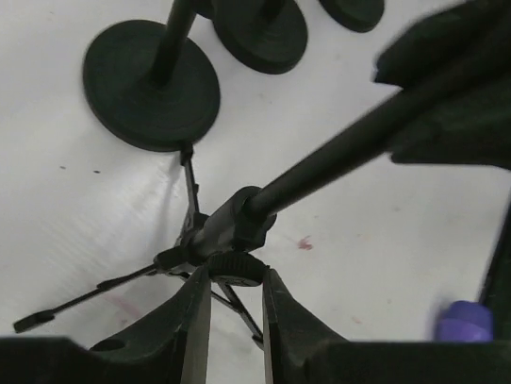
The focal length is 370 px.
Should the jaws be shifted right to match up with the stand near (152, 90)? no
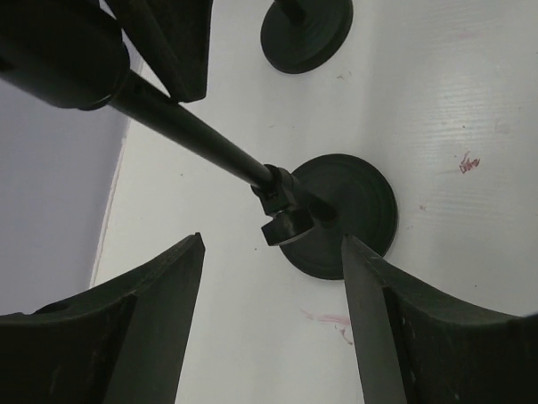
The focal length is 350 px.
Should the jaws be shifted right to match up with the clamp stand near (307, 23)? yes
